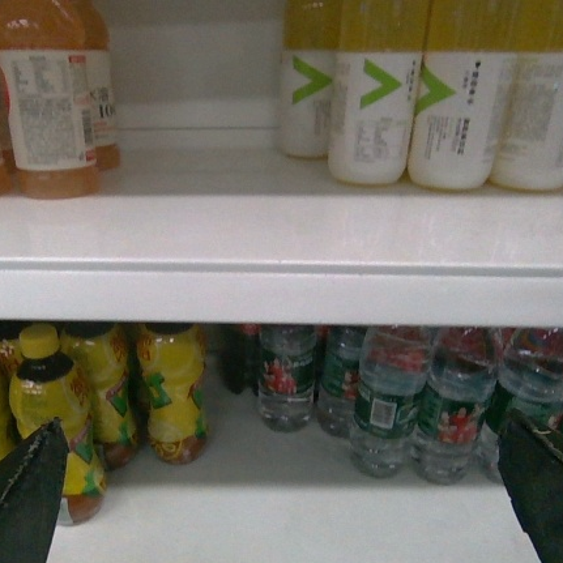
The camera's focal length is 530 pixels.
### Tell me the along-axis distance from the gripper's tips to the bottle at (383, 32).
36.5 cm or so.

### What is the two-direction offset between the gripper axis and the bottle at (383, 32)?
Move 10.6 cm to the right and 6.2 cm up.

